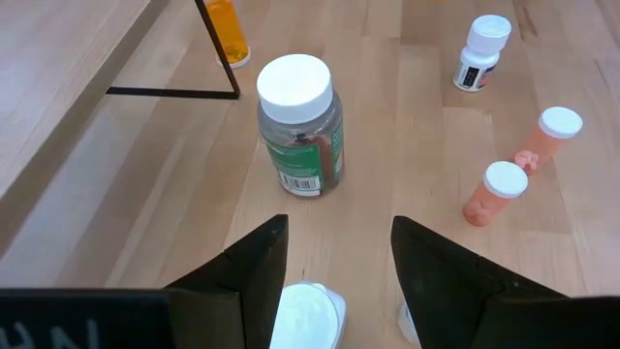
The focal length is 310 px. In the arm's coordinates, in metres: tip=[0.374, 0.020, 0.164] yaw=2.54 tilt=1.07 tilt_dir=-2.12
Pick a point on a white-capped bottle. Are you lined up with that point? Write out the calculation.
White-capped bottle: at (308, 315)
Spot straight below the gripper: (346, 314)
Offset right in the image ≈ -0.021 m
Offset up in the image ≈ -0.003 m
Image right, in the arm's axes = (cos(yaw), sin(yaw)) = (cos(2.54), sin(2.54)) = (-0.824, 0.566)
Image up, in the arm's axes = (-sin(yaw), cos(yaw)) = (-0.566, -0.824)
Move = offset right × image right + offset up × image up = -0.021 × (-0.824, 0.566) + (-0.003) × (-0.566, -0.824) = (0.019, -0.009) m
Target = tip + move = (0.374, 0.020) + (0.019, -0.009) = (0.393, 0.011) m
Length of the move = √(0.019² + (-0.009)²) = 0.021 m
Lined up (within 0.02 m)? 0.021 ≥ 0.02, so no
